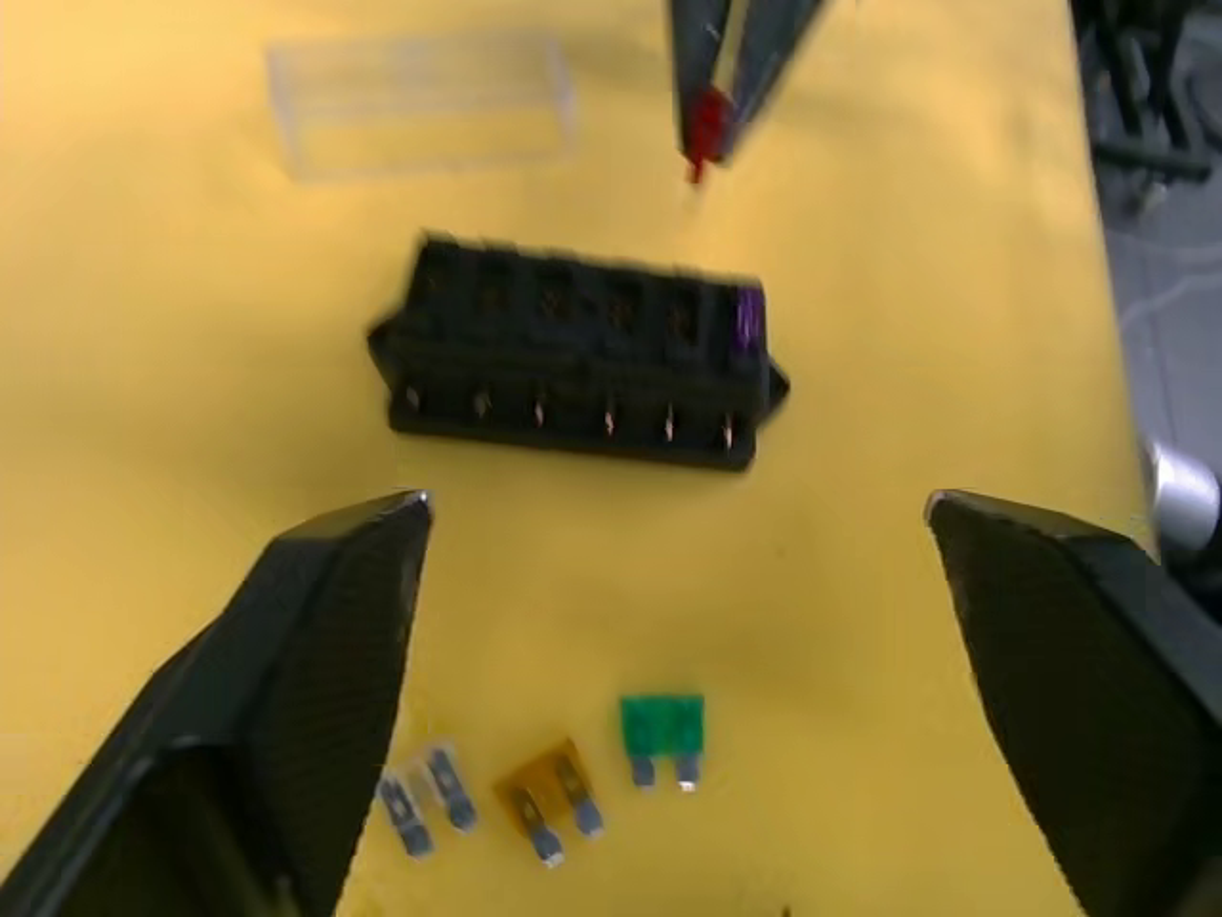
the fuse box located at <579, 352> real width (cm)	4.6
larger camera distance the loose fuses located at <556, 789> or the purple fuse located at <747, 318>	purple fuse
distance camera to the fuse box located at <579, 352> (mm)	172
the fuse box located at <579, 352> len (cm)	10.7
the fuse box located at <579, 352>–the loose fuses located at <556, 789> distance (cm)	9.3
